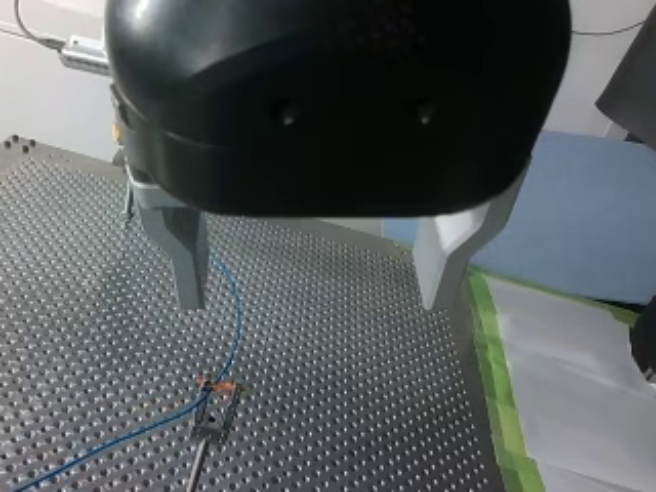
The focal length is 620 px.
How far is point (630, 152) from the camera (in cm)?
136.9
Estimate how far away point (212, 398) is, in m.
0.515
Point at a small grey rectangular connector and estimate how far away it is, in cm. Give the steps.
Location: (83, 54)
Endpoints: (83, 71), (90, 39)
Size in pixels = sqrt((90 - 83)^2 + (71 - 39)^2) = 33 px
Actual size: about 3.6 cm
Distance = focal length * actual size / size in pixels = 620 * 3.6 / 33 = 67.6 cm
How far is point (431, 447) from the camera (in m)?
0.708
